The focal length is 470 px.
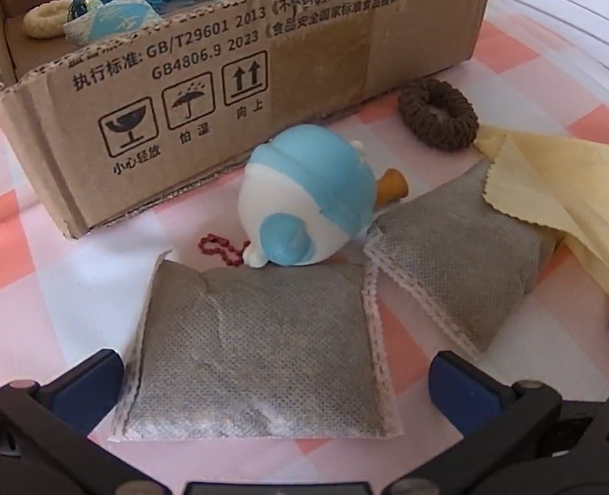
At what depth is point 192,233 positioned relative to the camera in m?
0.18

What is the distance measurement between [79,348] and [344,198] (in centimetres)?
10.7

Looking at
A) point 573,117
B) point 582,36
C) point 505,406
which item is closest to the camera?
point 505,406

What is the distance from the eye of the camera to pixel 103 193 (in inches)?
6.56

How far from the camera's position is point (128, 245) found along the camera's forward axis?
0.590ft

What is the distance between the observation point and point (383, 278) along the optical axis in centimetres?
17.8

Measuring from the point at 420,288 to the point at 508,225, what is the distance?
0.152ft

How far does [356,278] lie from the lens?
16.7 centimetres

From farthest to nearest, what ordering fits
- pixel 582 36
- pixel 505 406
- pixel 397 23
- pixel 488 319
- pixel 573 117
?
pixel 582 36 → pixel 573 117 → pixel 397 23 → pixel 488 319 → pixel 505 406

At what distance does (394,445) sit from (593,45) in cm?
45.1

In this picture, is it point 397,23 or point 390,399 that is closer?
point 390,399

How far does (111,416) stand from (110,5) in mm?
204

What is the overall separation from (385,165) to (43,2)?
295 millimetres

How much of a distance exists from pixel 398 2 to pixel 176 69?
0.362ft

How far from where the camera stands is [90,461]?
66 millimetres

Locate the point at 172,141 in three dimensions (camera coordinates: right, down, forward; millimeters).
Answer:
(-50, -41, 172)

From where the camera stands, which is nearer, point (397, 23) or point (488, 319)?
point (488, 319)

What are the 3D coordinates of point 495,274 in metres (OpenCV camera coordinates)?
(0.071, 0.010, 0.163)

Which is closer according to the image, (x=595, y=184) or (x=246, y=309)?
(x=246, y=309)

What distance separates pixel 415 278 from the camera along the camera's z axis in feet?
0.55

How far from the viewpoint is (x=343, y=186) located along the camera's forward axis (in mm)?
151

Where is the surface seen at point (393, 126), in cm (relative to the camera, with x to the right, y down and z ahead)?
(4.6, -6.2, 23.2)

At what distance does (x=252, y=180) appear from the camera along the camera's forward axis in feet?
0.51
